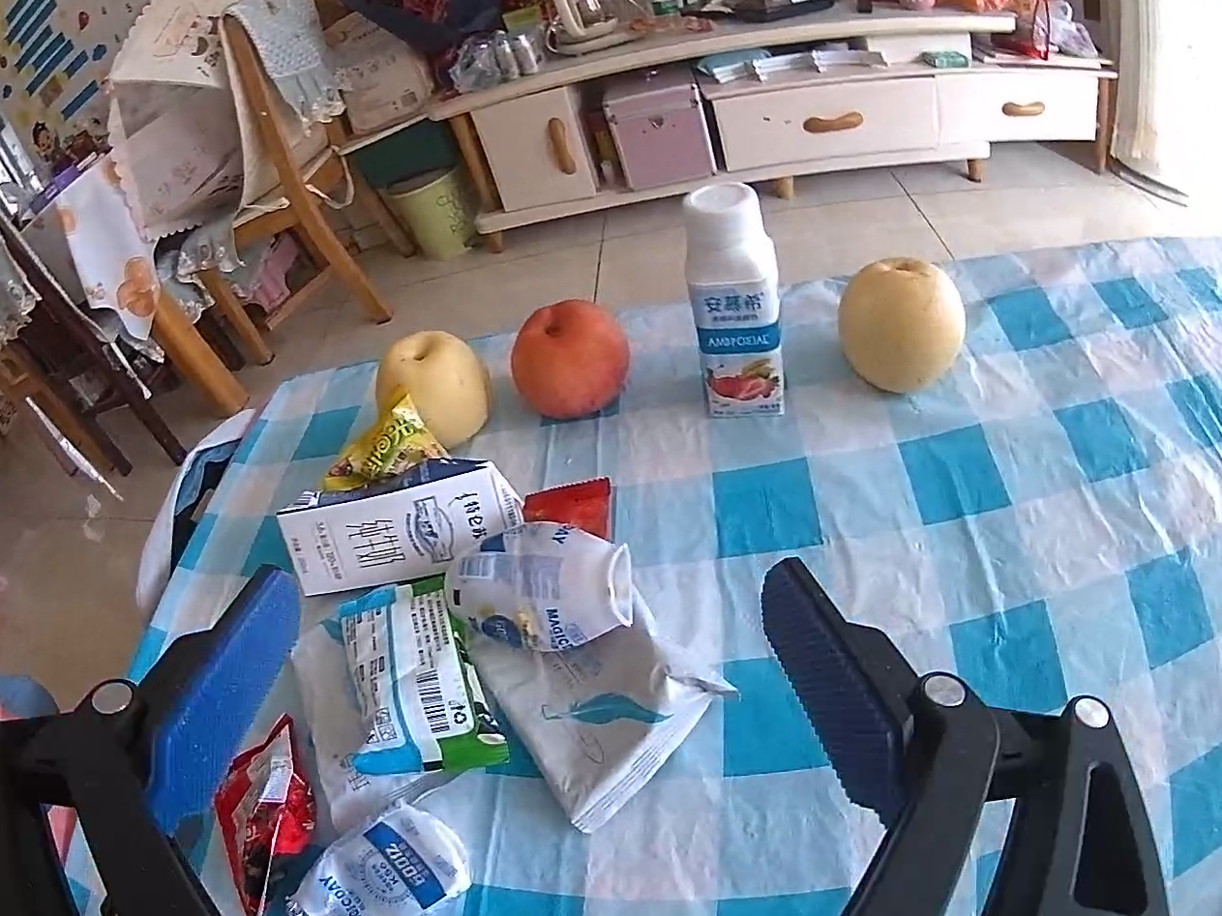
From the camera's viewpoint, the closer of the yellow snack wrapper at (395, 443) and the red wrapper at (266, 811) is the red wrapper.
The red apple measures 3.0 inches across.
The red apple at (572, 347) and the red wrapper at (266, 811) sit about 12.4 inches from each other.
